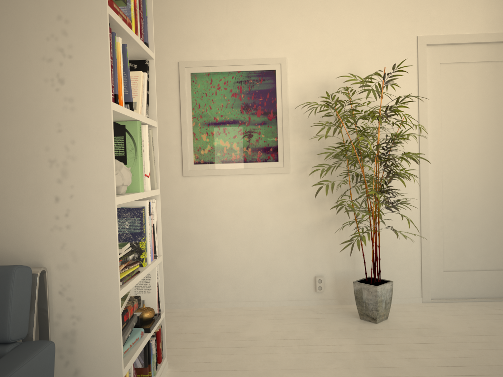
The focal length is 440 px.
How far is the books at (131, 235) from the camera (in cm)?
207.9
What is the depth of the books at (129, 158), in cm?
200.0
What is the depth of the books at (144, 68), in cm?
225.6
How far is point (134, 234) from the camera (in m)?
2.108
